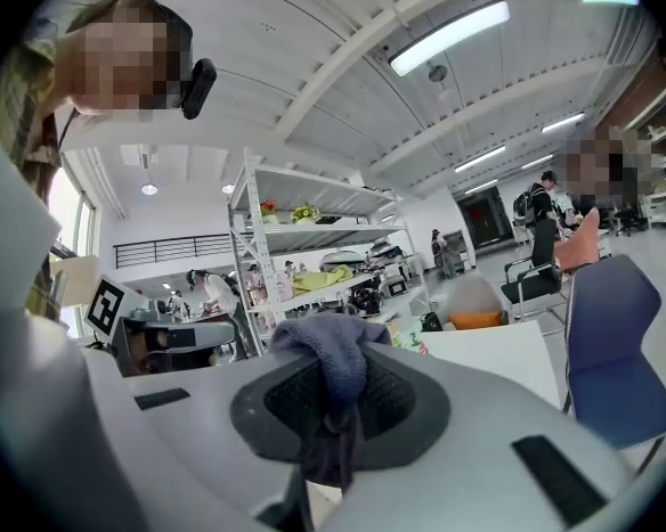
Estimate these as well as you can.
Tell me the distance between the camera and the point at column 191, row 264.
(A) 5.36m
(B) 2.53m
(C) 0.57m
(D) 1.20m
Answer: (A) 5.36m
The point at column 370, row 297 is less than 1.3m from camera, true?
(A) No
(B) Yes
Answer: (A) No
Quick one: depth of the point at column 468, row 123?
(A) 1.00m
(B) 1.92m
Answer: (B) 1.92m
Estimate the distance between the camera and the point at column 262, row 224.
(A) 0.90m
(B) 0.44m
Answer: (A) 0.90m
Say which is more distant from the camera: the point at column 211, row 182 or the point at column 449, row 165.
(A) the point at column 211, row 182
(B) the point at column 449, row 165
Answer: (A) the point at column 211, row 182
The point at column 372, row 206 is how far from the camera?
(A) 2.32m
(B) 4.81m
(C) 1.12m
Answer: (A) 2.32m
